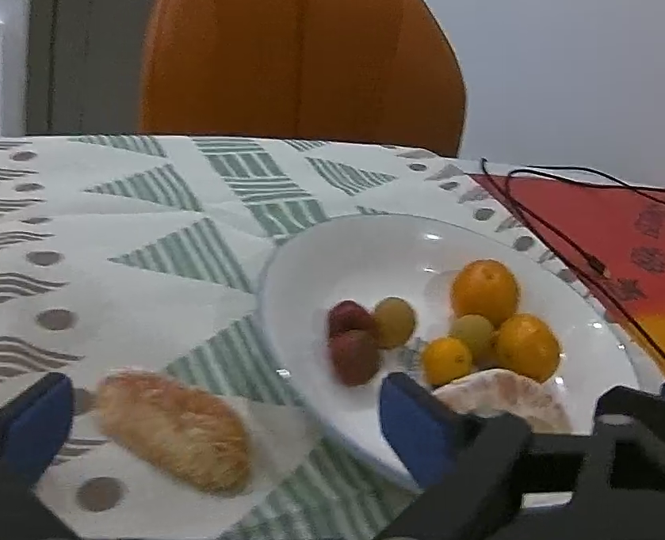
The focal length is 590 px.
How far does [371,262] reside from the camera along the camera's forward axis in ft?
1.118

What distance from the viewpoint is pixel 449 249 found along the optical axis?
0.359 metres

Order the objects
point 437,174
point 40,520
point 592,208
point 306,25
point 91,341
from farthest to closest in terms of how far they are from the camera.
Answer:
point 306,25 → point 592,208 → point 437,174 → point 91,341 → point 40,520

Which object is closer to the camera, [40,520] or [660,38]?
[40,520]

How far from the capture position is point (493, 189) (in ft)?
1.814

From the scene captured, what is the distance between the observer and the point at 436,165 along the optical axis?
1.755ft

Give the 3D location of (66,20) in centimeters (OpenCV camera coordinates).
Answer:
(-69.8, -67.5, 136.6)

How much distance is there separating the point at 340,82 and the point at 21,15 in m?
1.063

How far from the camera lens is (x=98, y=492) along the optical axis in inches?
7.80

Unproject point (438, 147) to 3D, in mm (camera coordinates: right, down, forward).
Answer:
(154, -171, 821)

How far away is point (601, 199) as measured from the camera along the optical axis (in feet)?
2.069

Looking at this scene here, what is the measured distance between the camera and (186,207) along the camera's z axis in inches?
14.68

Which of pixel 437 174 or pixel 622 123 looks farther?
pixel 622 123

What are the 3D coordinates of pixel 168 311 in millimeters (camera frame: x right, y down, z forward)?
(-81, 21, 285)

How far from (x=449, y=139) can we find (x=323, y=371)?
2.039ft

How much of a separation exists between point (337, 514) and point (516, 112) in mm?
1069

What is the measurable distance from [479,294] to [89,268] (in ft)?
0.696

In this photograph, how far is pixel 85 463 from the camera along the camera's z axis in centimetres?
20.6

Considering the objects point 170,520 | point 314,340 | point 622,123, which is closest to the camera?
point 170,520

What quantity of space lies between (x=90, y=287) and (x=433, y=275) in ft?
0.651

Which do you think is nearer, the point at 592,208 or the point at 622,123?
the point at 592,208

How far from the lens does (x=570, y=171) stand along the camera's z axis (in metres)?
0.700

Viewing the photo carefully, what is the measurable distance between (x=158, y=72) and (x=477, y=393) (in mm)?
471
